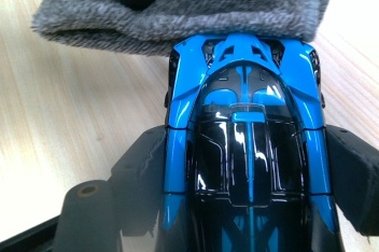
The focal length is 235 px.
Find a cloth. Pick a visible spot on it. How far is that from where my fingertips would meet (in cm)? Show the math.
Where the fingertips would meet: pixel (240, 139), depth ≈ 11.2 cm
Cloth: pixel (172, 21), depth ≈ 11.7 cm
Ahead = object depth - fingertip depth = 11.7 - 11.2 = 0.5 cm
Right of the fingertips ≈ -3.4 cm
Down from the fingertips ≈ -5.9 cm
Straight-line distance = √(ahead² + right² + down²) = √(0.5² + (-3.4)² + (-5.9)²) = 6.8 cm
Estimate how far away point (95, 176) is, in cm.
15.6
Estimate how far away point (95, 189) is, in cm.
5.9
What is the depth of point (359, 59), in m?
0.198
